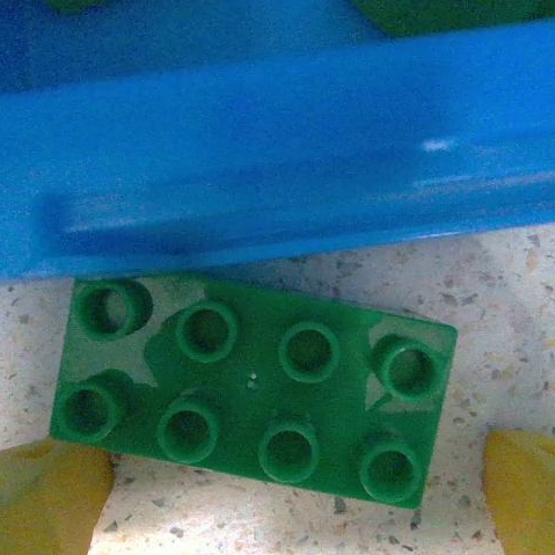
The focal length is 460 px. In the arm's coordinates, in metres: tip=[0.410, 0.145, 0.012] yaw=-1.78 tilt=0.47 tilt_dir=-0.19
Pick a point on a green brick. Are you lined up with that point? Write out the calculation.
Green brick: pixel (254, 388)
Going straight down, the gripper lands at: (291, 451)
Error right in the image ≈ -0.006 m
Error up in the image ≈ 0.016 m
Image right, in the arm's axes = (cos(yaw), sin(yaw)) = (cos(-1.78), sin(-1.78)) = (-0.208, -0.978)
Image up, in the arm's axes = (-sin(yaw), cos(yaw)) = (0.978, -0.208)
Move = error right · image right + error up · image up = -0.006 · (-0.208, -0.978) + 0.016 · (0.978, -0.208) = (0.017, 0.003) m
Goal = tip + move = (0.410, 0.145) + (0.017, 0.003) = (0.427, 0.148) m
Distance to move = √(0.017² + 0.003²) = 0.017 m
Lined up (within 0.02 m)? 0.017 < 0.02, so yes
